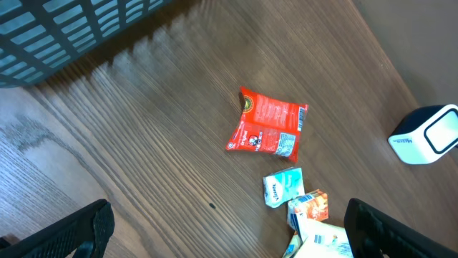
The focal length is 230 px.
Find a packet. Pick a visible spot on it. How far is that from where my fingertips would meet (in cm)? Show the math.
Where the fingertips would meet: at (227, 211), depth ≈ 9.5 cm
Packet: at (269, 128), depth ≈ 38.7 cm
Forward = object depth − fingertip depth = 38.7 − 9.5 = 29.2 cm
Right of the fingertips ≈ 6.7 cm
Down from the fingertips ≈ -3.5 cm
Straight-line distance = √(forward² + right² + down²) = √(29.2² + 6.7² + (-3.5)²) = 30.2 cm
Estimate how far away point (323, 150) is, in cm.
46.3
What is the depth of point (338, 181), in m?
0.471
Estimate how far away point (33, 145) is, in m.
0.311
